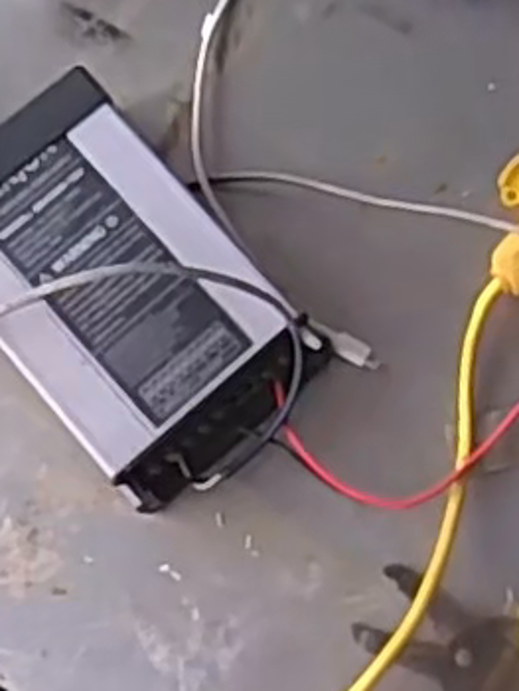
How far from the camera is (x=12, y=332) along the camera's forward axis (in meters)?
0.549

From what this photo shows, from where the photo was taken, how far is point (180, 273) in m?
0.553

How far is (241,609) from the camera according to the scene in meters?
0.567

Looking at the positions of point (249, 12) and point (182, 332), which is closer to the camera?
point (182, 332)

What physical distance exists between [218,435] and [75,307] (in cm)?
8.6

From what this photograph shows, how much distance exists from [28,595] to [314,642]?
13.2 centimetres

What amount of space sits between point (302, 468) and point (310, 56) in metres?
0.212

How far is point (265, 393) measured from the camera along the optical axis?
566 millimetres

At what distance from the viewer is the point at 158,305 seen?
54.9cm

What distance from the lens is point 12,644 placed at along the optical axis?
0.573m

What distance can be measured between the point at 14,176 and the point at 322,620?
0.808 feet

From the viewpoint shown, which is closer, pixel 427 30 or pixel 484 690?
pixel 484 690

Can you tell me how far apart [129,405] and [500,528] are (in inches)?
6.97

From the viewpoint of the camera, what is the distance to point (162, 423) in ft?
1.763

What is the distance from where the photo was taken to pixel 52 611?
1.883 feet

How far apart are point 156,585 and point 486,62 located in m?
0.303

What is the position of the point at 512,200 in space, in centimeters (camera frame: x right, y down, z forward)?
(12.1, -6.9, 57.5)

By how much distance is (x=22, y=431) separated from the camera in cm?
59.0

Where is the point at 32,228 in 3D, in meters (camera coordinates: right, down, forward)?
(-0.102, -0.053, 0.560)

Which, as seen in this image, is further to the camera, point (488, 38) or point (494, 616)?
point (488, 38)

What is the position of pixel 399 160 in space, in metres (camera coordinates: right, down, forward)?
(0.070, -0.092, 0.603)
